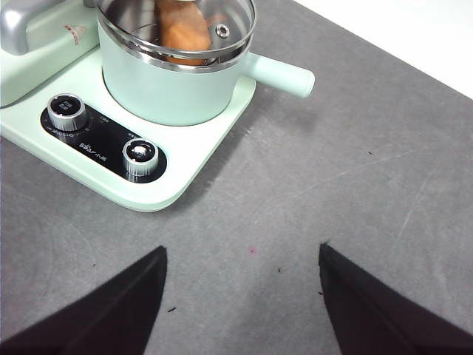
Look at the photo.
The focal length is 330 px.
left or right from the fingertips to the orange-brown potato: left
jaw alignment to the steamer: left 2.7 inches and up 1.6 inches
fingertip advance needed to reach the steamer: 8.8 inches
